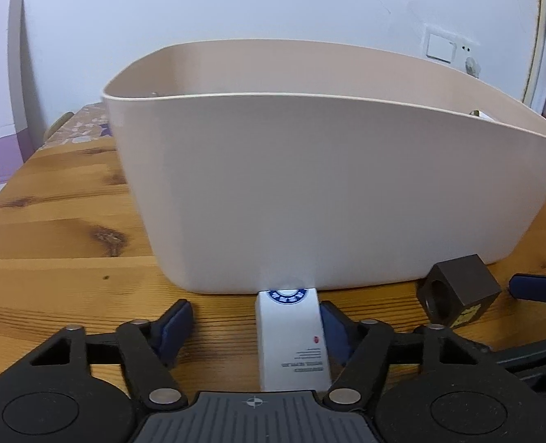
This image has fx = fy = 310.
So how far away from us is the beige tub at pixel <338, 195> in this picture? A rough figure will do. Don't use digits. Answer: twelve centimetres
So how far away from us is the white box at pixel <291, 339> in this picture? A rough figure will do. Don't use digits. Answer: thirteen centimetres
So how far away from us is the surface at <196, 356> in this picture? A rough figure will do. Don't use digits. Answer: fourteen centimetres
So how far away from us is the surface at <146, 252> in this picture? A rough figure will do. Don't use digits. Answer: twenty centimetres
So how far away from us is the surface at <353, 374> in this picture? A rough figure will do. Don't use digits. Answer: seven centimetres
